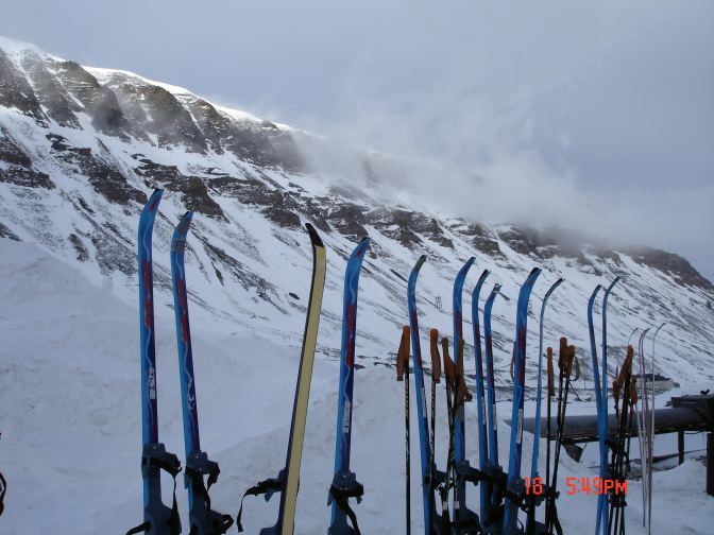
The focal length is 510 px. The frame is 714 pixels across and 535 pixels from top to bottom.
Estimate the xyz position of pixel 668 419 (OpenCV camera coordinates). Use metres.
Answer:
(9.34, 4.57, 15.33)

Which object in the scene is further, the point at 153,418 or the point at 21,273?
the point at 21,273

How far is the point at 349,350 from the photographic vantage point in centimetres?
418

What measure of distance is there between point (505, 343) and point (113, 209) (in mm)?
48894

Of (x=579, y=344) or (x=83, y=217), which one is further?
(x=579, y=344)

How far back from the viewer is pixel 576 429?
1470 cm

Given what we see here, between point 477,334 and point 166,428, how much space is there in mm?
7236

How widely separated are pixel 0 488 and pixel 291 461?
18.8 feet

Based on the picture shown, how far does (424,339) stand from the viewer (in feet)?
181

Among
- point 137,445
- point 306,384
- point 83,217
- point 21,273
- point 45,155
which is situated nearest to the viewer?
point 306,384

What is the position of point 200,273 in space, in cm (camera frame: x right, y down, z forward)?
(-1639, 61, 5353)

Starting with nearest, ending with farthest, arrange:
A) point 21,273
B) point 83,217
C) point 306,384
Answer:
point 306,384, point 21,273, point 83,217

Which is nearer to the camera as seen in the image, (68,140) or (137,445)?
(137,445)

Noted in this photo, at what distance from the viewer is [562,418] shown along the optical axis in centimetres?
602

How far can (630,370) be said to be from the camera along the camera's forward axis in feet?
19.8

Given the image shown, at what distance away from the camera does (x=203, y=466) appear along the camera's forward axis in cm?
369

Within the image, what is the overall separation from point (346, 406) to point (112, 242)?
174ft

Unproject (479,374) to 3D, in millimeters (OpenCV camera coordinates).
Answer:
(1361, 1184, 5676)

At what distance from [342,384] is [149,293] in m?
1.74

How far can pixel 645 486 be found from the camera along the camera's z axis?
8.10 metres

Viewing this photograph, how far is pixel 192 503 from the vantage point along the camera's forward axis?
373 centimetres

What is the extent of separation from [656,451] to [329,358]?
72.0 ft

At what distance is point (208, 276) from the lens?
53594mm
